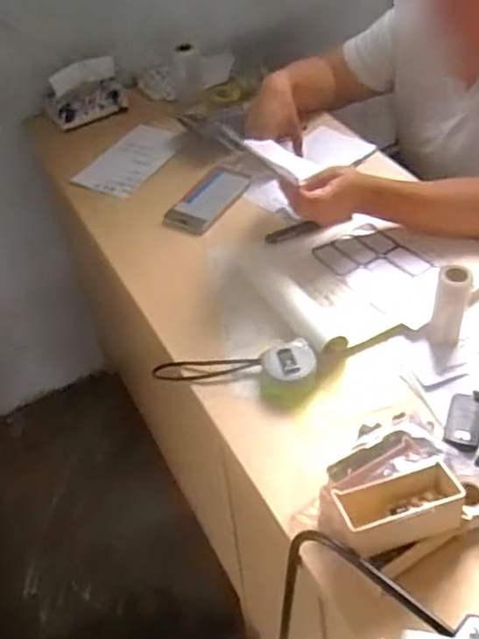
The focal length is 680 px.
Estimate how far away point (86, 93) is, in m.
1.224
